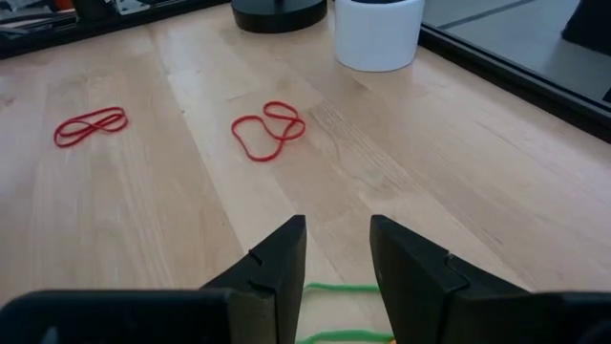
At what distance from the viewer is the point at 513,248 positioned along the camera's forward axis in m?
0.199

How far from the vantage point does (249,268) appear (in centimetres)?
6.6

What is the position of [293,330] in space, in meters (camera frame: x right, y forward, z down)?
(-0.003, 0.080, 0.040)

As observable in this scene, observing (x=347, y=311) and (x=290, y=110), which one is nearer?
(x=347, y=311)

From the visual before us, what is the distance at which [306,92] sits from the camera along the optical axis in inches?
13.40

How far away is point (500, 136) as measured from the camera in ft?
0.887

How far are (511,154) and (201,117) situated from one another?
292mm

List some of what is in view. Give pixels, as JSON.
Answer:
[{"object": "green band", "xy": [340, 286]}]

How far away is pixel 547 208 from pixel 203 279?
0.797ft

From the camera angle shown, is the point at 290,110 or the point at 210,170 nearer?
the point at 210,170

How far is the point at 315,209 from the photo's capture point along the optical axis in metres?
0.232

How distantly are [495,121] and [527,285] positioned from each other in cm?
15.8

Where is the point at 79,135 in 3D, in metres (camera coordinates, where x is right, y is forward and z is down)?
(-0.237, 0.319, -0.041)

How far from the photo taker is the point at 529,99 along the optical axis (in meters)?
0.297

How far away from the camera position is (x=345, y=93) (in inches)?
13.13

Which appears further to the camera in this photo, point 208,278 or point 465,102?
point 465,102

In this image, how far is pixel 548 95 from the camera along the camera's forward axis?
0.283 meters

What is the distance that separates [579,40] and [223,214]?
2637 millimetres
